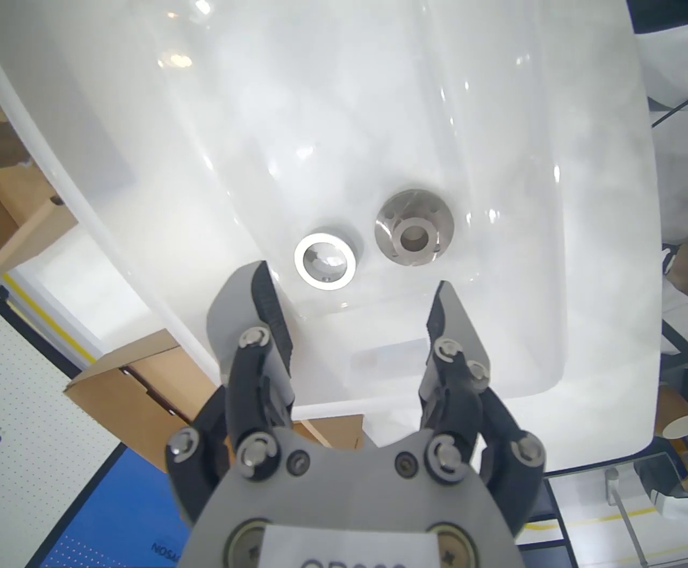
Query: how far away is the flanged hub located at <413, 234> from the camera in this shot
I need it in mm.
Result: 170 mm
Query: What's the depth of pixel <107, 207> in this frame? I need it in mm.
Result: 129 mm
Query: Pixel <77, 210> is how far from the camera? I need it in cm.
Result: 11.9 cm
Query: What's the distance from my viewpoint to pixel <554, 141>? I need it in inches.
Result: 5.9 in
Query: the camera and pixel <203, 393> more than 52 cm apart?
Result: no
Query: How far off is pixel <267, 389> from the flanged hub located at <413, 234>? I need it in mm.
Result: 131 mm
